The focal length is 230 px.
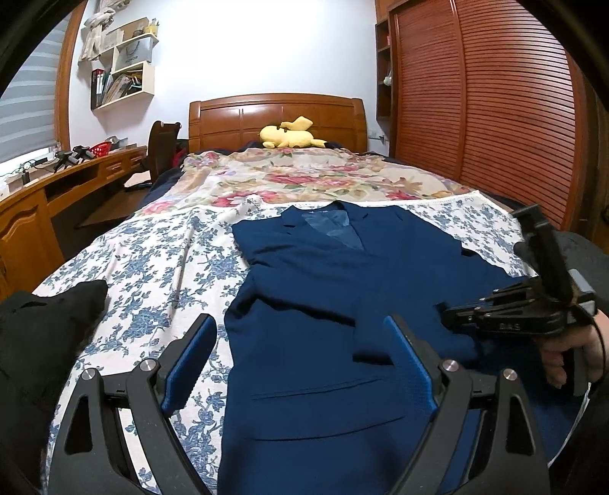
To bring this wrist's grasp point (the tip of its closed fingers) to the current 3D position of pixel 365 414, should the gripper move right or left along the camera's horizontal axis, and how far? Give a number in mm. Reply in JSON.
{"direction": "right", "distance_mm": 52}

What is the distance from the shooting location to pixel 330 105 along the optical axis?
5.157ft

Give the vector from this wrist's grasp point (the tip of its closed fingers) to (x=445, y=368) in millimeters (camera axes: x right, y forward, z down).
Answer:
(52, -65, 5)

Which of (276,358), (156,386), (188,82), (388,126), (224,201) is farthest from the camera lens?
(388,126)

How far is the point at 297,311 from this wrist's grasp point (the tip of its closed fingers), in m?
0.133

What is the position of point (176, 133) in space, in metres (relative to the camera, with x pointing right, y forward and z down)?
(-0.757, 1.163, -0.762)

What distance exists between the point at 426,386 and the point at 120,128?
2.252 m

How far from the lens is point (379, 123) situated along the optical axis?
1726mm

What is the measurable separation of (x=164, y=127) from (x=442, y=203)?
4.206 ft

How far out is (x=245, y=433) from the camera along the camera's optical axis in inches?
5.25

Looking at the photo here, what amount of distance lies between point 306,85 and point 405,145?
2.963 feet

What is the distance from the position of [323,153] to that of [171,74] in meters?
1.387

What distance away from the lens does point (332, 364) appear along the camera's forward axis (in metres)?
0.199

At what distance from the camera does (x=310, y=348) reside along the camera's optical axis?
217 mm

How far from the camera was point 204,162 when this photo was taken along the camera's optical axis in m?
1.230

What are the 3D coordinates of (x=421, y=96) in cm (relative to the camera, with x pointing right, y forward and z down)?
(76.8, 108.0, -101.0)

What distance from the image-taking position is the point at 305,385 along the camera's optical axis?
179 mm

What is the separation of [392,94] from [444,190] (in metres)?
1.071

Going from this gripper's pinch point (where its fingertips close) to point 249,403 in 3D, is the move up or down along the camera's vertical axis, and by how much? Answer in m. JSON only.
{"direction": "down", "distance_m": 0.082}

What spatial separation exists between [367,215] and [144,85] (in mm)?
1803

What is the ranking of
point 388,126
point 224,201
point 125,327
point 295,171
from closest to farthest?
point 125,327 → point 224,201 → point 295,171 → point 388,126

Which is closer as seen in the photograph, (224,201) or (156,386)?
(156,386)

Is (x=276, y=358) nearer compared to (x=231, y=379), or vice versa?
(x=231, y=379)

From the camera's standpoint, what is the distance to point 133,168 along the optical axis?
1.269 meters

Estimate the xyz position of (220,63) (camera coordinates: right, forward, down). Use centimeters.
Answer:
(-60.7, 127.4, -148.8)

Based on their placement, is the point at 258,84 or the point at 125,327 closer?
the point at 125,327

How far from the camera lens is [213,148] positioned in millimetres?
1429
